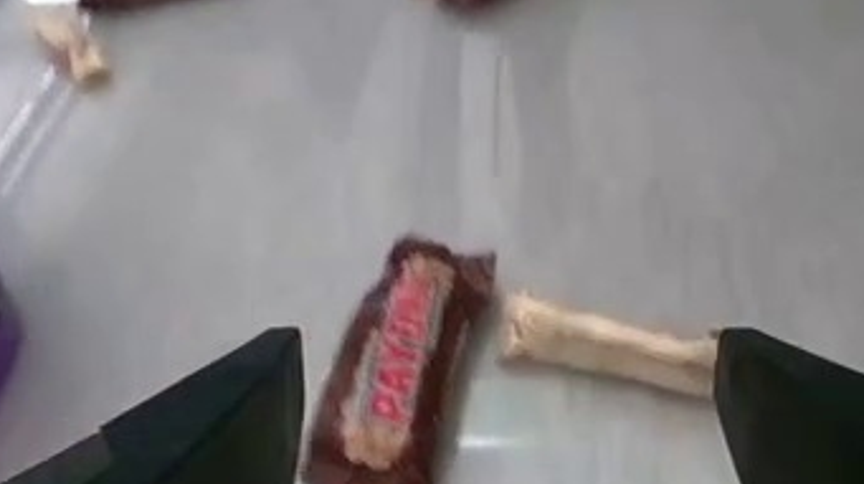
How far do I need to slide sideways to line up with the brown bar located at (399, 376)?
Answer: Roughly 2.3cm left.
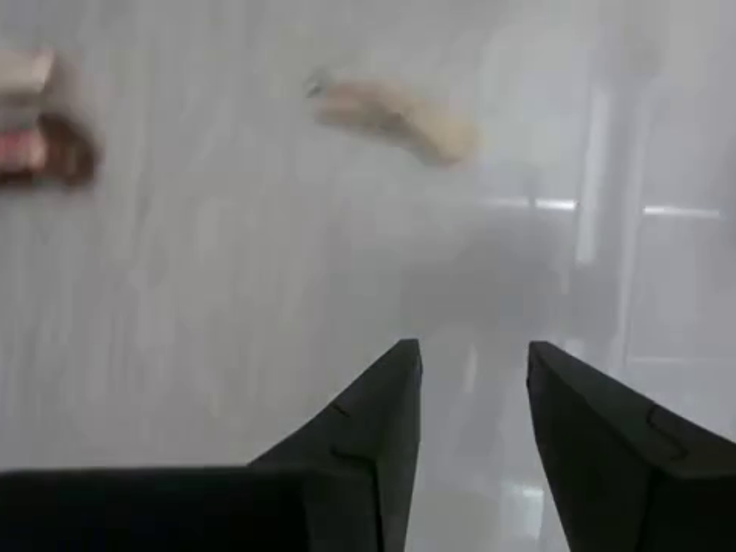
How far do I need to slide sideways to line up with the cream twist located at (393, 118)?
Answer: Roughly 2.7cm left.
